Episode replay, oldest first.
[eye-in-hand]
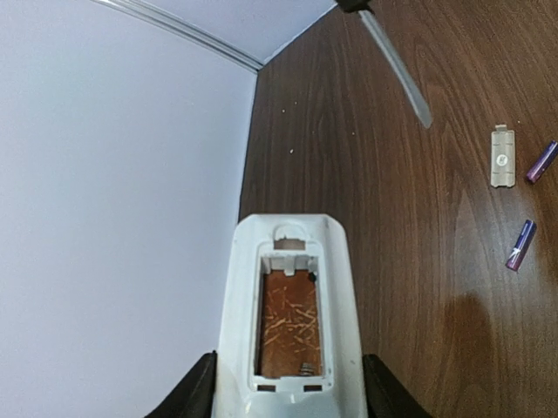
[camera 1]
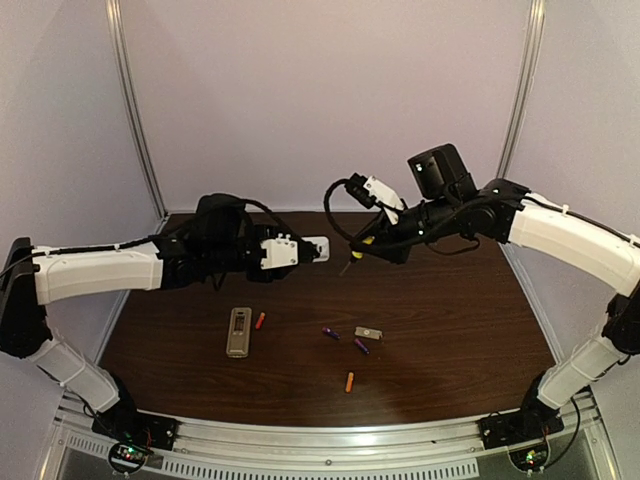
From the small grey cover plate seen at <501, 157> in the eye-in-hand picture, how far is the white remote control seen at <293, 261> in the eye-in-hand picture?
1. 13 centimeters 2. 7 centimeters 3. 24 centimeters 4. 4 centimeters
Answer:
3
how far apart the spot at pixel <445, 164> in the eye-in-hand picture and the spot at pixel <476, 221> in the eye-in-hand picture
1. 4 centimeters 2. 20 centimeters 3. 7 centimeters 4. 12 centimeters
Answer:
3
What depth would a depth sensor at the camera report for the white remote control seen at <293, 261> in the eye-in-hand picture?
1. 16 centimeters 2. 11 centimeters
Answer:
2
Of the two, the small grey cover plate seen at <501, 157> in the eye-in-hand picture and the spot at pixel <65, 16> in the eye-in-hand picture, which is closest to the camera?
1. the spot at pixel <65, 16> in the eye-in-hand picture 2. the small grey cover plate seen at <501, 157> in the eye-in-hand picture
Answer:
2
